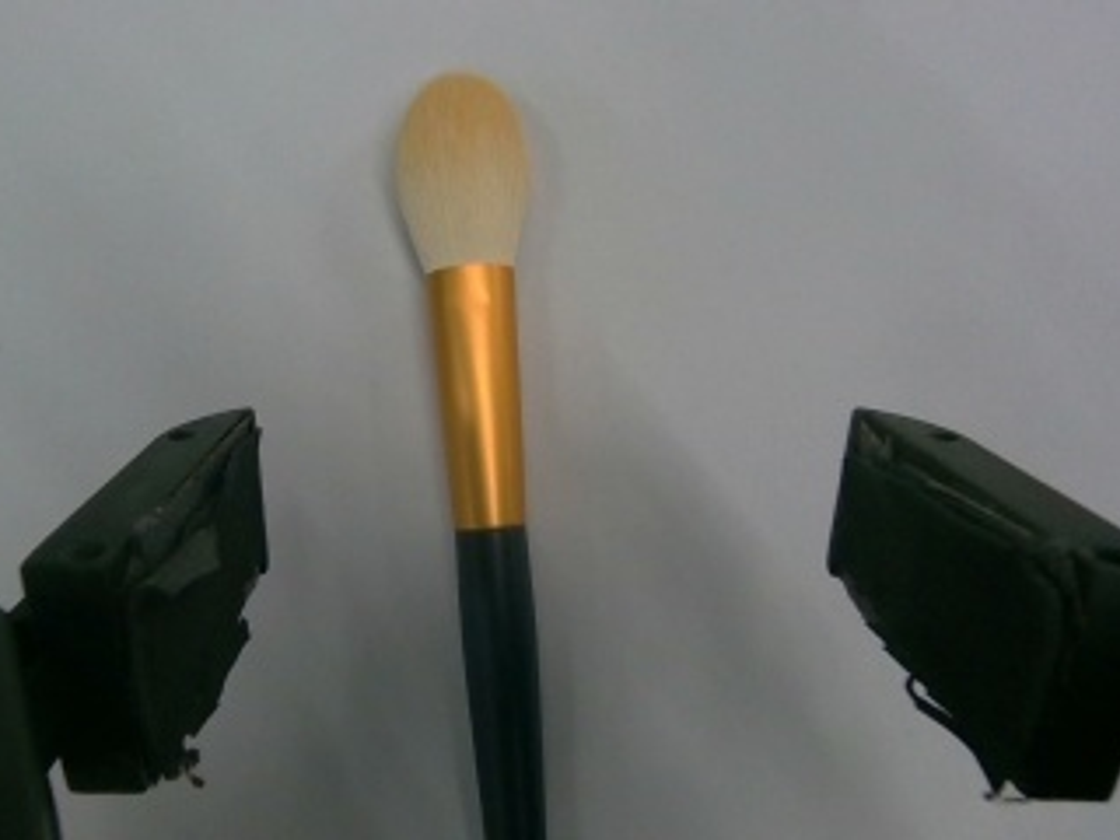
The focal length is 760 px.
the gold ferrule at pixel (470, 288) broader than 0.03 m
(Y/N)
N
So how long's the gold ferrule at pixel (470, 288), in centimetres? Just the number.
4.5
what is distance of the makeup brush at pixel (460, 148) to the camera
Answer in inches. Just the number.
5.3
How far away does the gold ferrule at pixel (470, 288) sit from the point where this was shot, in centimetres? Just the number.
13.1
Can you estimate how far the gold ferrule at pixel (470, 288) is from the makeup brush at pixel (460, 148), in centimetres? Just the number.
2.5
